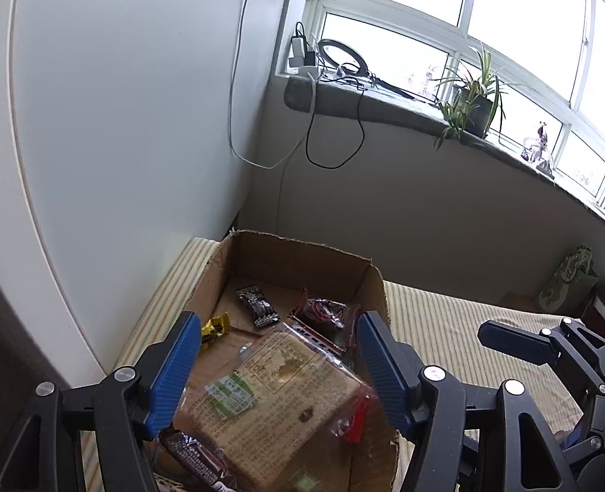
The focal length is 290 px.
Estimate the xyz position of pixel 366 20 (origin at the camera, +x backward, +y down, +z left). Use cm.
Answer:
(-103.0, -102.3, -31.9)

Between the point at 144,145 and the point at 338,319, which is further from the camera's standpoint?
the point at 338,319

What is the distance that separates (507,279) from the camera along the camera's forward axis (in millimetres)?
826

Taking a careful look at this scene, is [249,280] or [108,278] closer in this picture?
[108,278]

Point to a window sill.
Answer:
(381, 105)

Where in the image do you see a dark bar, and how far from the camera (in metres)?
(199, 459), 0.137 metres

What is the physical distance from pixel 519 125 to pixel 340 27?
1083 millimetres

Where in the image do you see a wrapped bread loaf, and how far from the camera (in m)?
[281, 404], 0.180 m

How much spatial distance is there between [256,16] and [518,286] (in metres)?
1.099

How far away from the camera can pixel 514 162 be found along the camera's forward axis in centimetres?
62.2

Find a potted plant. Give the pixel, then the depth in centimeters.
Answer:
(472, 101), 56.4 centimeters

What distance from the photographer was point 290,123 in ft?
2.106

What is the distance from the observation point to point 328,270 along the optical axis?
33.0cm

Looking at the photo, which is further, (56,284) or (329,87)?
(329,87)

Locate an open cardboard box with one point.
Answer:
(374, 287)

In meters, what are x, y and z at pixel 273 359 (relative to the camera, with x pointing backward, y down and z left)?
(-0.203, 0.083, 0.020)

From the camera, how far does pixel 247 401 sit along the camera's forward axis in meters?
0.182

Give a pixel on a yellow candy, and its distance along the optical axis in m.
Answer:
(216, 328), 0.255 m

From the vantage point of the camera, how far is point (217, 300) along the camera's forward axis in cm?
29.8

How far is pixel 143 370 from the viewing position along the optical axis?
7.5 centimetres

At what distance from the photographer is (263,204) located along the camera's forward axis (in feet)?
2.506

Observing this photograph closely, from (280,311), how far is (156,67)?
0.866 ft

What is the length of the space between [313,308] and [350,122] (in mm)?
505
